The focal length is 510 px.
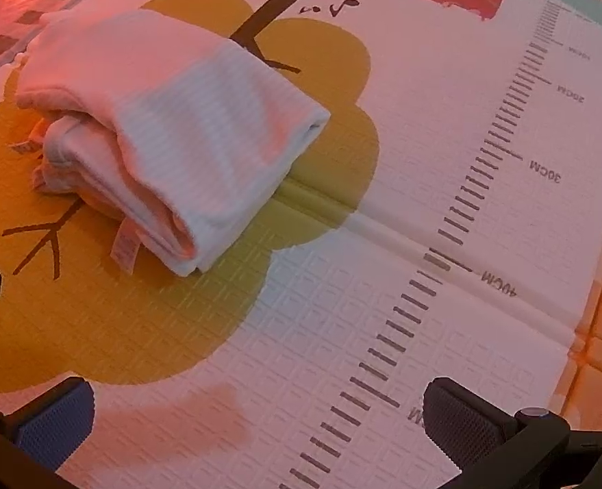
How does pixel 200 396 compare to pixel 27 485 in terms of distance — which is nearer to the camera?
pixel 27 485

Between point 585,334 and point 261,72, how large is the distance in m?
0.281

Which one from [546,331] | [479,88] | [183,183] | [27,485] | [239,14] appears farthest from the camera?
[239,14]

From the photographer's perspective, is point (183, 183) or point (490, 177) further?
point (490, 177)

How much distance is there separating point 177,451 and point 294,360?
0.295 ft

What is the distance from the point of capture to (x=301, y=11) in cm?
47.3

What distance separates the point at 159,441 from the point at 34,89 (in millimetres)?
247

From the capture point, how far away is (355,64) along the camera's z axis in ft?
1.423

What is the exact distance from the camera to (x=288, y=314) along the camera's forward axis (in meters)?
0.322

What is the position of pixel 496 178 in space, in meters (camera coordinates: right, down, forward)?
(0.152, -0.051, 0.373)

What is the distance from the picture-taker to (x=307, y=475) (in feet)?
0.884

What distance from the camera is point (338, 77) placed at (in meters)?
0.426

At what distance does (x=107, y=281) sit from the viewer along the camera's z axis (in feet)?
1.086

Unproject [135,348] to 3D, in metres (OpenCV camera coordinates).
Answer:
(-0.104, 0.066, 0.308)

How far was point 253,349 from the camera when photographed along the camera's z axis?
1.017ft

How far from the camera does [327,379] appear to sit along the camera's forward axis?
30.0cm

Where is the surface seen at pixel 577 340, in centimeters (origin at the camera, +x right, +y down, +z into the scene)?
(19.0, 6.4, 30.8)

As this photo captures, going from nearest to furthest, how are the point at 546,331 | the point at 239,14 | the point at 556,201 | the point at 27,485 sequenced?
the point at 27,485 < the point at 546,331 < the point at 556,201 < the point at 239,14

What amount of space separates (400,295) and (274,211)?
10.7cm

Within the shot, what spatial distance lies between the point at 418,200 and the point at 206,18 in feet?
0.928

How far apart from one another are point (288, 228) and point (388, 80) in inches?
6.71

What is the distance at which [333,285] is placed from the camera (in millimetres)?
333

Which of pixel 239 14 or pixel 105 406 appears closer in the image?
pixel 105 406
